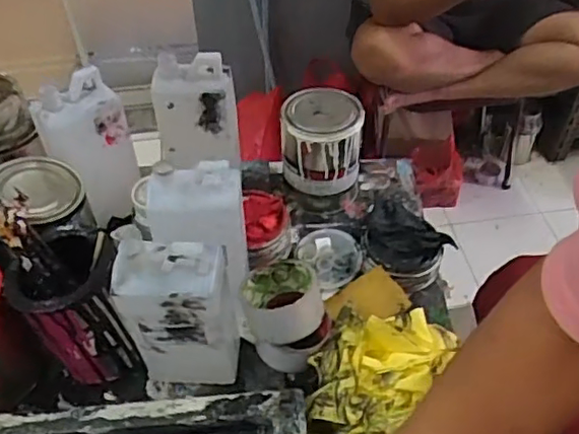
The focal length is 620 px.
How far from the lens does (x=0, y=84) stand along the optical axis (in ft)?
2.605

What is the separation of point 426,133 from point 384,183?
44.30 inches

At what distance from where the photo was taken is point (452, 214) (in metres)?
1.975

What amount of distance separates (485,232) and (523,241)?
4.77 inches

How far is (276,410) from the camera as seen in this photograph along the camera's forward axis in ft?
2.003

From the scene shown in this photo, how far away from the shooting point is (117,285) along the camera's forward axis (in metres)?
0.548

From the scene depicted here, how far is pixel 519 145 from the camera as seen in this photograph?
2.103 m

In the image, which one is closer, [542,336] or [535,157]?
[542,336]

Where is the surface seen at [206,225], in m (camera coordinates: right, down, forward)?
(-0.085, 0.009, 0.631)

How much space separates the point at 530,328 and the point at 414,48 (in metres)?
1.216

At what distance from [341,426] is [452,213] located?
1.437 meters

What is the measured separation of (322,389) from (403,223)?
0.819ft

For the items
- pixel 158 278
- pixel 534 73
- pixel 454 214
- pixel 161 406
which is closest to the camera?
pixel 158 278

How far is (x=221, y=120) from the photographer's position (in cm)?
77.2

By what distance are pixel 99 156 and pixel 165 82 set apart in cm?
13.0

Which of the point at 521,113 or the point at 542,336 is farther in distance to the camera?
the point at 521,113

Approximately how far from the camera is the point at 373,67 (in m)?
1.504

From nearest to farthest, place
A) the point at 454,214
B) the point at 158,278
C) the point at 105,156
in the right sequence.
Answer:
1. the point at 158,278
2. the point at 105,156
3. the point at 454,214

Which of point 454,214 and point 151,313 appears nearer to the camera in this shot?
point 151,313

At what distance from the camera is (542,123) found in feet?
6.719

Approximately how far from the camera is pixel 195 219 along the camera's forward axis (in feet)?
2.046

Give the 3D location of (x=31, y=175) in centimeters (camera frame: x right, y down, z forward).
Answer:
(-29.2, -4.7, 69.7)

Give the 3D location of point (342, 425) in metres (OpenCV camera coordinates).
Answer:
(0.055, 0.215, 0.635)
